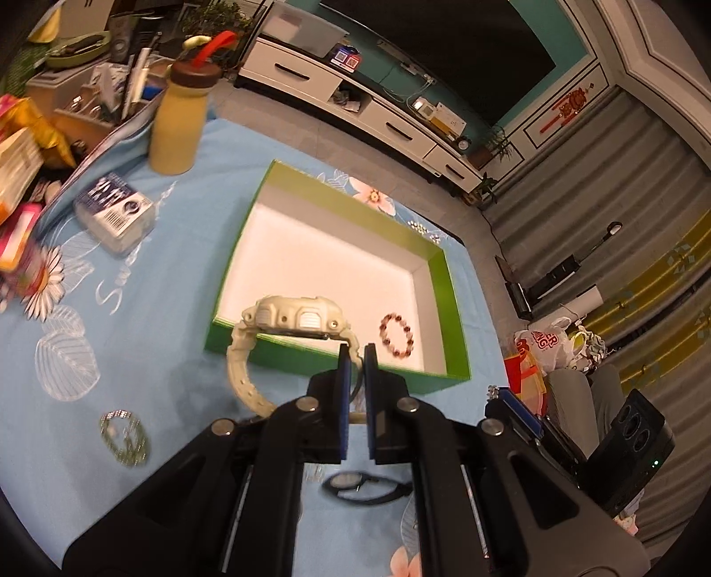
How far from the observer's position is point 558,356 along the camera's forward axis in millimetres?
927

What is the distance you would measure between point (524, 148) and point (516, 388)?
7.917 feet

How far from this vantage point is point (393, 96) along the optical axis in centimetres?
159.7

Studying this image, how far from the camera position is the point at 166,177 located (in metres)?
0.261

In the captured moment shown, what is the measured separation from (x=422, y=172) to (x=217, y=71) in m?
2.059

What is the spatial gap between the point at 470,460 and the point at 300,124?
5.655 feet

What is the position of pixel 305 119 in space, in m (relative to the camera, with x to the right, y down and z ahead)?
(-0.313, -1.027, 1.493)

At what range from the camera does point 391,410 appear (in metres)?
0.081

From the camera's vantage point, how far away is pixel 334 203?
0.329 metres

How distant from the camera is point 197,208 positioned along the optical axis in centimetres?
27.2

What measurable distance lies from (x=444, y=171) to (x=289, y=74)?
137.8 centimetres

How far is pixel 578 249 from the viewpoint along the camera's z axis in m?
1.687

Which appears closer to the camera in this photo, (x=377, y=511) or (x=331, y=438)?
(x=331, y=438)

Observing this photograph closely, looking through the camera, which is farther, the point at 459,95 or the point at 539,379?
the point at 459,95

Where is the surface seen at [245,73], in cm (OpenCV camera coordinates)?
(-66.4, -125.4, 118.7)

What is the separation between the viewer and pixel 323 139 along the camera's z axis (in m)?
1.482

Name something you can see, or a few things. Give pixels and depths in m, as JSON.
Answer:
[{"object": "yellow bottle", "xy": [180, 124], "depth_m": 0.221}, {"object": "green box", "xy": [453, 306], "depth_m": 0.341}, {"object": "blue cloth", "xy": [133, 320], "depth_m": 0.177}, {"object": "cream watch", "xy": [298, 318], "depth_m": 0.106}]

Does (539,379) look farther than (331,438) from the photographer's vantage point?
Yes
